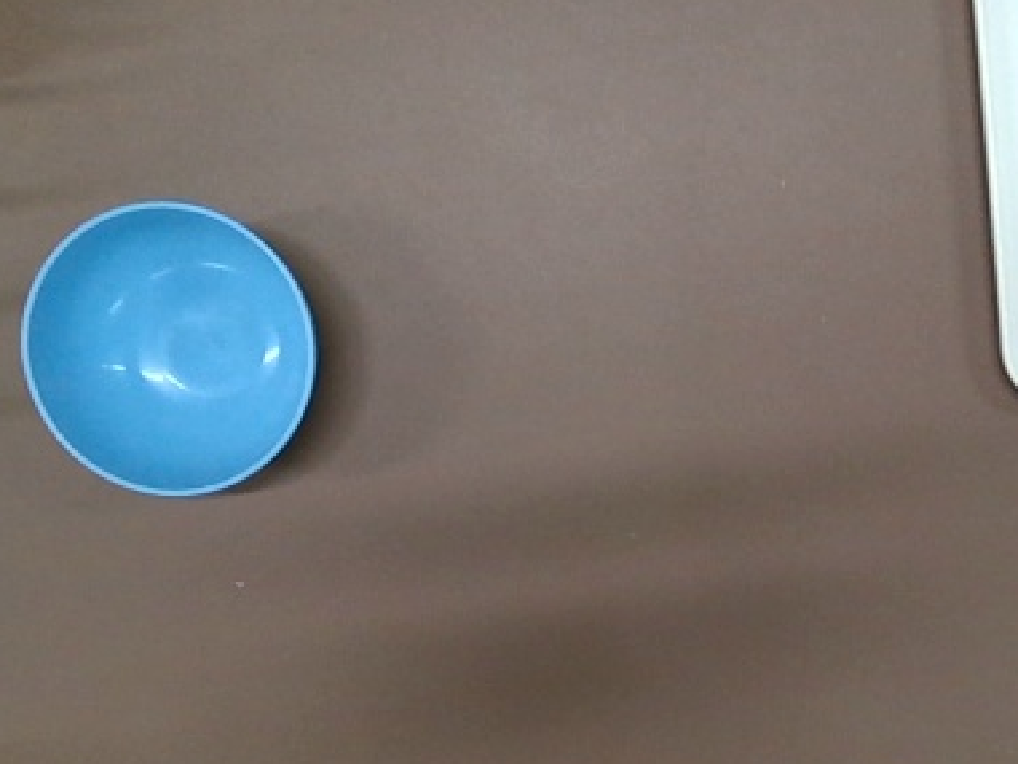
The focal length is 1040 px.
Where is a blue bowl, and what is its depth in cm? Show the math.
Location: (167, 328)
Opposite edges: (22, 348), (314, 348)
Size in the image = 314 - 22 = 292 px
True size ≈ 13.1 cm
Depth = focal length · true size / size in the image = 1040 · 13.1 / 292 = 46.7 cm
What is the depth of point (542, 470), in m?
0.530
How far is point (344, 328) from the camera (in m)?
0.521
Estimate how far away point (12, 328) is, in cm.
52.1
